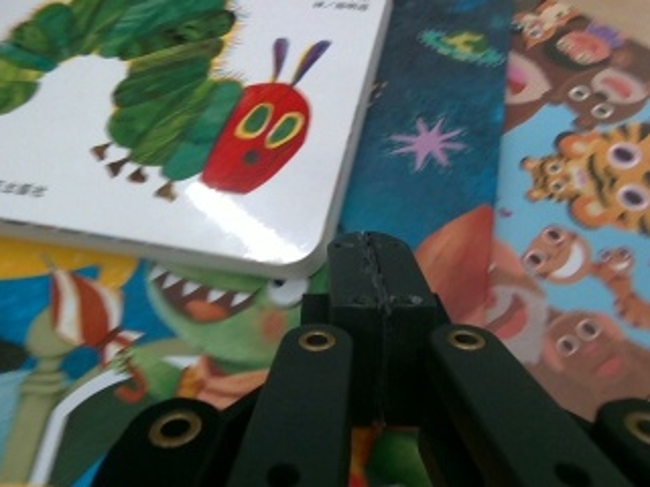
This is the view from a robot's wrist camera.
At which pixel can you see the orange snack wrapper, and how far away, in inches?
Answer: I'd need a view that shows the orange snack wrapper, and this one doesn't.
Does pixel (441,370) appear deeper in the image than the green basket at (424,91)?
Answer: This image doesn't seem to have a green basket in it.
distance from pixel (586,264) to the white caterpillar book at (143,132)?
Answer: 5.4 in
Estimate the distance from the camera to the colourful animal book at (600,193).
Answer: 5.0 in
